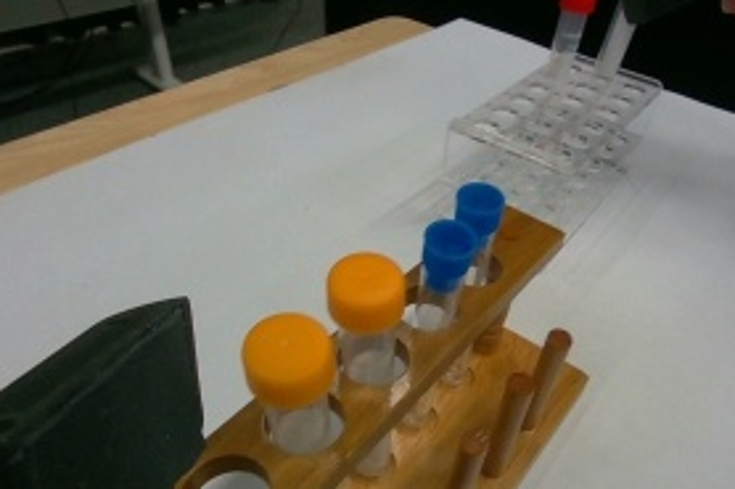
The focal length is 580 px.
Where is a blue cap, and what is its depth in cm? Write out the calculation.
Pixel: (450, 247)
Opposite edges: (429, 284), (459, 223)
Size in the image = √((459 - 429)² + (284 - 223)²) = 68 px
Real size ≈ 2.1 cm
Distance = focal length × real size / size in the image = 580 × 2.1 / 68 = 17.9 cm
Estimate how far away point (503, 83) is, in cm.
54.9
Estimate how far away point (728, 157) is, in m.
0.483
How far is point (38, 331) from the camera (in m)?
0.287
